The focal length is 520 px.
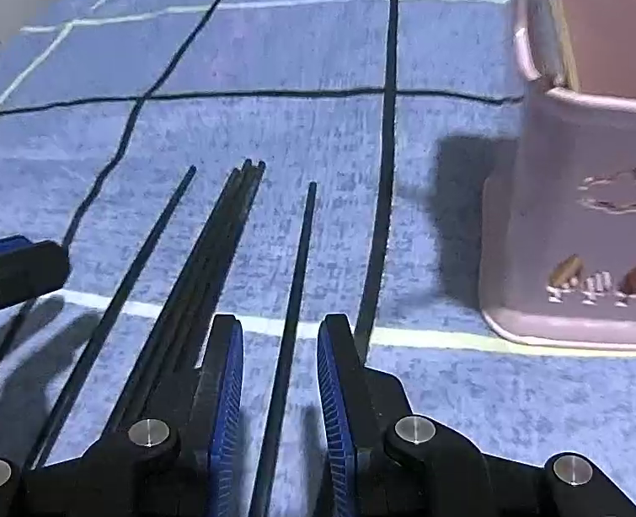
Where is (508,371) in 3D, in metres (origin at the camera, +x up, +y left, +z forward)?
(-0.043, -0.071, 0.182)

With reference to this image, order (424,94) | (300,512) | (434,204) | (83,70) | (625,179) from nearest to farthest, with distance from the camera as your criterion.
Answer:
(625,179) → (300,512) → (434,204) → (424,94) → (83,70)

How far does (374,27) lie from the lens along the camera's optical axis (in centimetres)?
35.3

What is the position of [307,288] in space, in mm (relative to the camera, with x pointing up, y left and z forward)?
(-13, 4, 218)

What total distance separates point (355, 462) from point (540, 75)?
0.331 ft

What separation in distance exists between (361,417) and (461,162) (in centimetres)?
19.4

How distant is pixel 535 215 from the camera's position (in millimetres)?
149

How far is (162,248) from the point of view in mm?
243

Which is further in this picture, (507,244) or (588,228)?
(507,244)

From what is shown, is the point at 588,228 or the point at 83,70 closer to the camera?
the point at 588,228

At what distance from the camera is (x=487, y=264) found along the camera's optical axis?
20.9cm

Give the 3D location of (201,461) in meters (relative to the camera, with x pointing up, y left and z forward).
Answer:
(-0.032, 0.017, 0.075)

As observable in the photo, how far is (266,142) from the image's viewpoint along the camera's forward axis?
0.28 meters

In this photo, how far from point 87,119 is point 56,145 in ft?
0.10

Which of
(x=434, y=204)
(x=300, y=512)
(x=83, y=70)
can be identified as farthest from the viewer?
(x=83, y=70)

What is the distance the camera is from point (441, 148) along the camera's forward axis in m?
0.26

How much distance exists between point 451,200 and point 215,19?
0.920ft

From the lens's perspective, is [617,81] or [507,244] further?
[507,244]

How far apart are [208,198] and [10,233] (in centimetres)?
12.3

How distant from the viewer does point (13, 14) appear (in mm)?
1063

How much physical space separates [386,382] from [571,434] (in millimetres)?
108

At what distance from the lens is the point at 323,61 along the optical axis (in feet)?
1.07

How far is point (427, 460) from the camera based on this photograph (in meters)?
0.07
